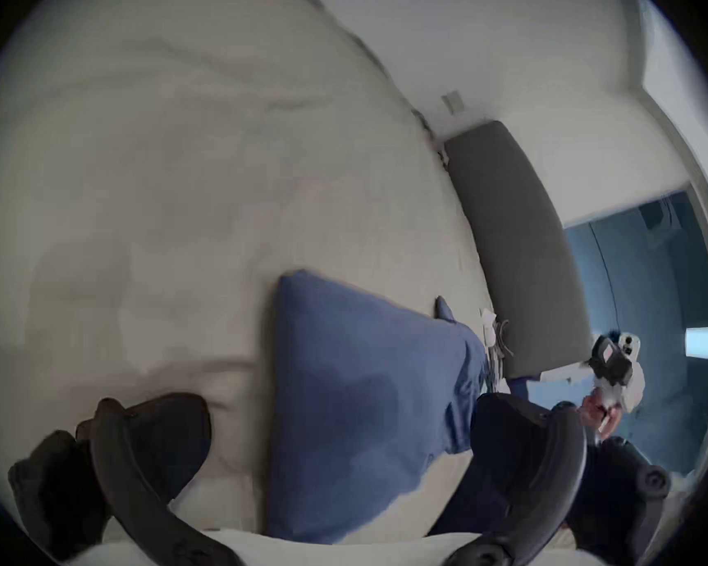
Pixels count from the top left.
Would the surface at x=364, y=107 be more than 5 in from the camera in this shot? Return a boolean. True
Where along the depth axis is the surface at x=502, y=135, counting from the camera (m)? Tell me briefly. The surface at x=502, y=135 has a depth from the camera of 1.088 m.
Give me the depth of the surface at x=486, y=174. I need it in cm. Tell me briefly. In camera coordinates, the surface at x=486, y=174 has a depth of 113.8 cm.
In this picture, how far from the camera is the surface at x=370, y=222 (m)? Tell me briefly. The depth of the surface at x=370, y=222 is 0.208 m.
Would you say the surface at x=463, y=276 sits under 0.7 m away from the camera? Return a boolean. True
